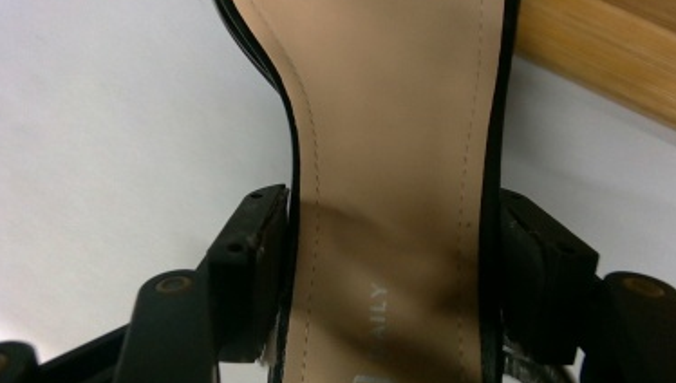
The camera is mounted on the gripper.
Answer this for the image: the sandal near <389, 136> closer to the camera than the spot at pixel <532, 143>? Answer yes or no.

Yes.

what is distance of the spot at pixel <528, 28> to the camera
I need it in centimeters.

Approximately 11.0 centimeters.

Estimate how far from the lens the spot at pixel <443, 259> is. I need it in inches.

Approximately 3.0 inches.

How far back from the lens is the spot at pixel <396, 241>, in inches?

Approximately 3.1 inches.

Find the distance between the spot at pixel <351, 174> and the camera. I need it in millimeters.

Approximately 80 millimeters.

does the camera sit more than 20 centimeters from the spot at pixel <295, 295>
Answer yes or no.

No.

